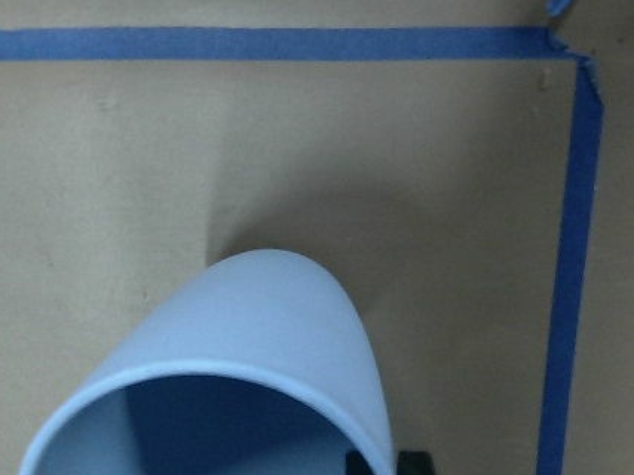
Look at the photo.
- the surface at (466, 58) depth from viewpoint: 217 millimeters
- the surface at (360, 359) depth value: 172 millimeters
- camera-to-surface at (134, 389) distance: 190 millimeters
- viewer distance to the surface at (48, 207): 241 millimeters
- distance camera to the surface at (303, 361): 142 millimeters
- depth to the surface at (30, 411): 266 millimeters
